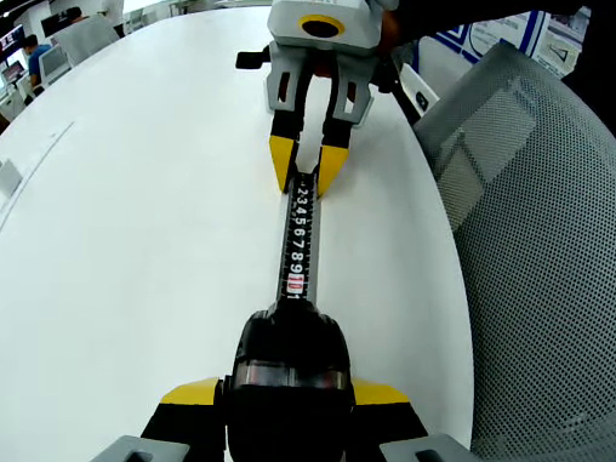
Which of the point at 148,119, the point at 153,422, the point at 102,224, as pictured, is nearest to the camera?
the point at 153,422

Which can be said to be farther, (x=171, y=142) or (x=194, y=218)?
(x=171, y=142)

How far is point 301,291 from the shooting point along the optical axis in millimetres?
175

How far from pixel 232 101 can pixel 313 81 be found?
0.464 feet

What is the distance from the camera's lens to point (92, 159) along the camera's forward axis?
0.796 feet

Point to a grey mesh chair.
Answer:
(552, 277)

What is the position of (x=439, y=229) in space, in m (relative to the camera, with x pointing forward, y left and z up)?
(0.225, -0.126, 0.004)

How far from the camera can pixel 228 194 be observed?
0.220 meters

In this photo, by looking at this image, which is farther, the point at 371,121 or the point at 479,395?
the point at 371,121

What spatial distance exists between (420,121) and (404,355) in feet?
1.020

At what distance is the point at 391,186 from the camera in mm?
248

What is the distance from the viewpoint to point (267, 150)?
0.258 m

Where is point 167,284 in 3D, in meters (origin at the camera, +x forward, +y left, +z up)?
(0.169, 0.104, -0.038)

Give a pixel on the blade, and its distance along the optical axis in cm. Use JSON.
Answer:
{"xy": [298, 240], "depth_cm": 19.6}

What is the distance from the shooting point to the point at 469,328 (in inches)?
6.81

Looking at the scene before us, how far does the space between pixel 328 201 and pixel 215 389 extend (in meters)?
0.177

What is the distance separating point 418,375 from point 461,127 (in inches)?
11.98

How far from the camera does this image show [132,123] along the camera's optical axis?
28.7 centimetres

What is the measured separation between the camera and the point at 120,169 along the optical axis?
23.2 cm
